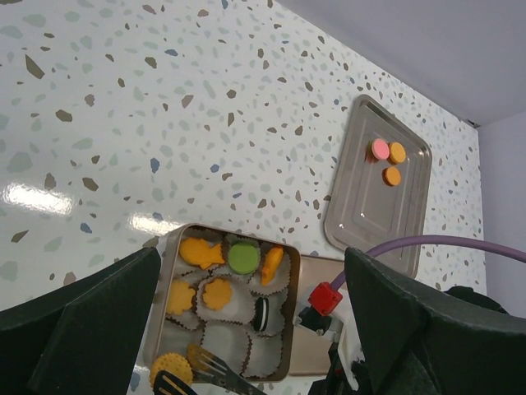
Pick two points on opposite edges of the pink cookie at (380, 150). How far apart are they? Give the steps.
Actual size ≈ 4.6 cm
Edges: (380, 138), (380, 159)
Size in pixels = 159 − 138 = 21 px
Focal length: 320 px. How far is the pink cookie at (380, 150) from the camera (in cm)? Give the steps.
Depth = focal length × actual size ÷ size in pixels = 320 × 4.6 ÷ 21 = 70.1 cm
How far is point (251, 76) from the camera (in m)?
0.557
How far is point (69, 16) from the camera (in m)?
0.424
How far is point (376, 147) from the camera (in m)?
0.667
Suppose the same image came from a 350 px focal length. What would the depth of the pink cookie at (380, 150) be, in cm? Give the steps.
Depth = focal length × actual size ÷ size in pixels = 350 × 4.6 ÷ 21 = 76.7 cm
